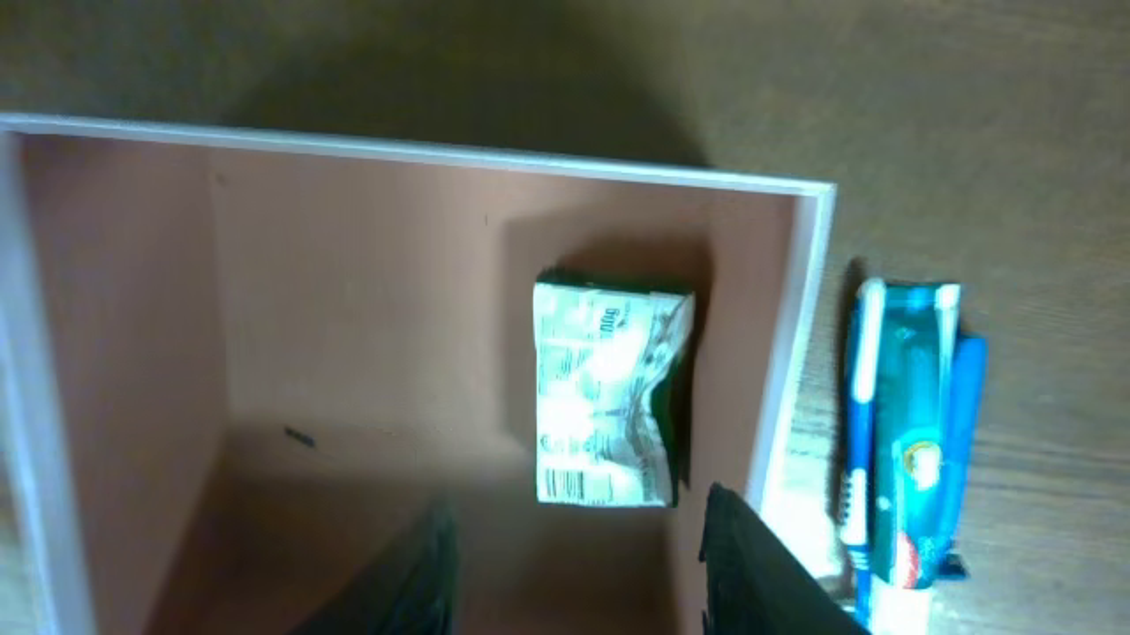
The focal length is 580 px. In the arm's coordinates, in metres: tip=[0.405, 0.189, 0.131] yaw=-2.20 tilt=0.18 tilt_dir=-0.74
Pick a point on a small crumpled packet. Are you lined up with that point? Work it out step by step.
Small crumpled packet: pixel (606, 392)
Spot straight below the gripper: (555, 337)
Offset right in the picture ≈ 0.018 m
Offset up in the picture ≈ -0.020 m
Picture right, in the arm's axes = (cos(yaw), sin(yaw)) = (cos(-2.20), sin(-2.20)) = (-0.589, -0.808)
Picture up, in the arm's axes = (-sin(yaw), cos(yaw)) = (0.808, -0.589)
Move = offset right × picture right + offset up × picture up = 0.018 × (-0.589, -0.808) + (-0.020) × (0.808, -0.589) = (-0.027, -0.003) m
New position = tip + move = (0.405, 0.189) + (-0.027, -0.003) = (0.378, 0.186) m
Distance to move = √((-0.027)² + (-0.003)²) = 0.027 m
Lined up (within 0.02 m)? 0.027 ≥ 0.02, so no
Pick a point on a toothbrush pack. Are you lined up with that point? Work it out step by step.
Toothbrush pack: pixel (904, 433)
Spot straight below the gripper: (555, 337)
Offset right in the picture ≈ 0.139 m
Offset up in the picture ≈ -0.043 m
Picture right, in the arm's axes = (cos(yaw), sin(yaw)) = (cos(-2.20), sin(-2.20)) = (-0.589, -0.808)
Picture up, in the arm's axes = (-sin(yaw), cos(yaw)) = (0.808, -0.589)
Move = offset right × picture right + offset up × picture up = 0.139 × (-0.589, -0.808) + (-0.043) × (0.808, -0.589) = (-0.117, -0.087) m
New position = tip + move = (0.405, 0.189) + (-0.117, -0.087) = (0.288, 0.102) m
Distance to move = √((-0.117)² + (-0.087)²) = 0.146 m
Lined up (within 0.02 m)? 0.146 ≥ 0.02, so no
